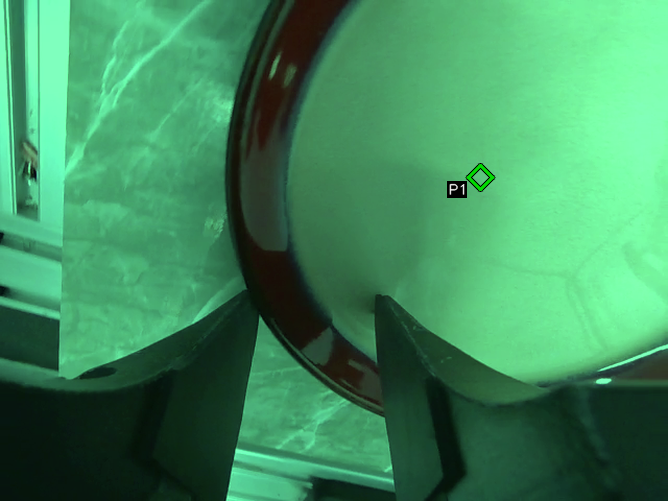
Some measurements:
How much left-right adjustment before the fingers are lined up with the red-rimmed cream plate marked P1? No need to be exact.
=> right by 5 centimetres
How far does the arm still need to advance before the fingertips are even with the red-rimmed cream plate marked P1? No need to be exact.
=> 2 centimetres
